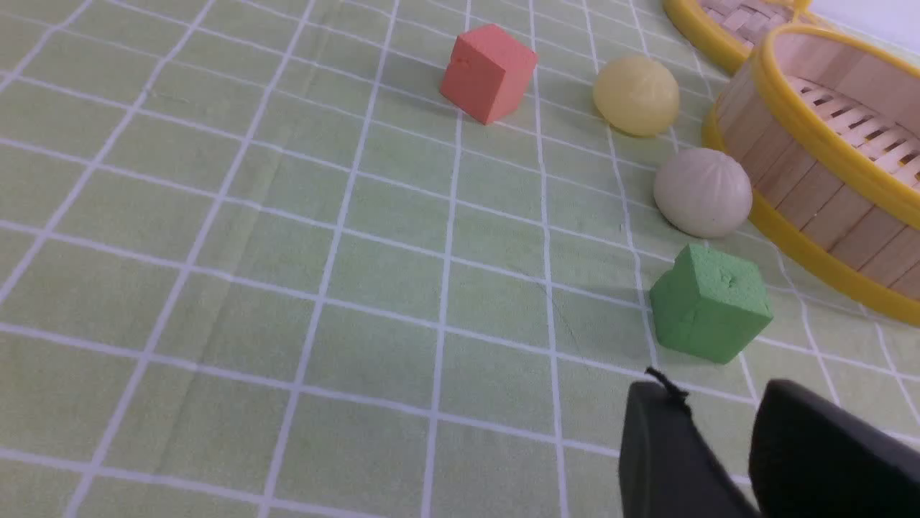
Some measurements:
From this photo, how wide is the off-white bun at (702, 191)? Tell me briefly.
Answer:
Something like 52 millimetres.
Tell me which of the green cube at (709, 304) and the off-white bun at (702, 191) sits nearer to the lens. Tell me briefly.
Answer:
The green cube, it seems.
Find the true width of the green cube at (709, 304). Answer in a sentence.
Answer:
It's about 50 millimetres across.
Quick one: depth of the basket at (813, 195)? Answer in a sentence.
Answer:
It's about 352 millimetres away.
